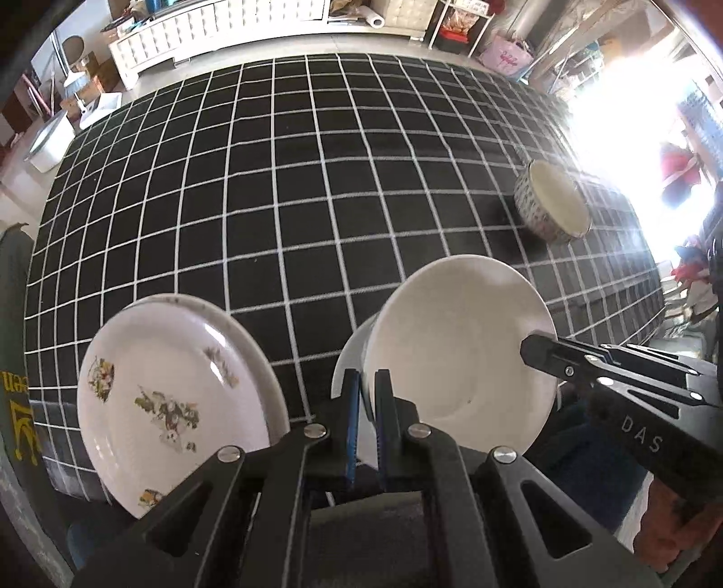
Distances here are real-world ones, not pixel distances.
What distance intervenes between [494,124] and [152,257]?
1.618ft

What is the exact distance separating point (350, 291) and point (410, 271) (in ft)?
0.194

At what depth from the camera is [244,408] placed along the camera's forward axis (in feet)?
0.611

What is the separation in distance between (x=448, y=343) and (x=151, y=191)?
1.090ft

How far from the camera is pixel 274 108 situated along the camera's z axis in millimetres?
272

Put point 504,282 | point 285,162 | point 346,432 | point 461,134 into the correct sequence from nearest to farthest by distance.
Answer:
point 346,432 < point 504,282 < point 285,162 < point 461,134

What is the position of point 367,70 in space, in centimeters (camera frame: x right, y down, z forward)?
(0.3, -36.2, 31.9)

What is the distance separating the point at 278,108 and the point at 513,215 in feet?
1.058

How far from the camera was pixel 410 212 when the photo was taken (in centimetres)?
26.6

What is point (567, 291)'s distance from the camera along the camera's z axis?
285 millimetres

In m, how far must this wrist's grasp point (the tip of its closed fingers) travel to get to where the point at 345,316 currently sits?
0.105

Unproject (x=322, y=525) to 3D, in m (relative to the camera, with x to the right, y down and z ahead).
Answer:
(-0.037, 0.191, 0.181)

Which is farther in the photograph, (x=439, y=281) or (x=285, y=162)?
(x=285, y=162)

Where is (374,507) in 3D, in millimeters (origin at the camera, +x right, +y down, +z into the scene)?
(8, 175, 192)

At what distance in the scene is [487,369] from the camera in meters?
0.154

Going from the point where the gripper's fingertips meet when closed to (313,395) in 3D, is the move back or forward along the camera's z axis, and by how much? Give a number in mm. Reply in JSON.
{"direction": "forward", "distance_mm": 82}

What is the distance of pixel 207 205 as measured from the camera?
232 millimetres

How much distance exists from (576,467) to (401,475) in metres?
0.249

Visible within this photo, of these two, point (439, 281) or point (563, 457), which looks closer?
point (439, 281)

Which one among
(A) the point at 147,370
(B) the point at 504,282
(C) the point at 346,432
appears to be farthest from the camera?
(A) the point at 147,370

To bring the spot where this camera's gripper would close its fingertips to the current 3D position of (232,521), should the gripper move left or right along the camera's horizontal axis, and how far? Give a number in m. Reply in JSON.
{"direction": "left", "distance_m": 0.031}

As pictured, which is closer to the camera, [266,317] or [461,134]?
[266,317]

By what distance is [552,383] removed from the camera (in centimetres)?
13.4

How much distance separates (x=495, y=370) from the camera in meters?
0.152

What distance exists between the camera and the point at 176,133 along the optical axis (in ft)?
0.798

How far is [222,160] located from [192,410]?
253 mm

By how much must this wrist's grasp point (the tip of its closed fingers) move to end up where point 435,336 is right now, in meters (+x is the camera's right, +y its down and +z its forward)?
(0.040, -0.016, 0.023)
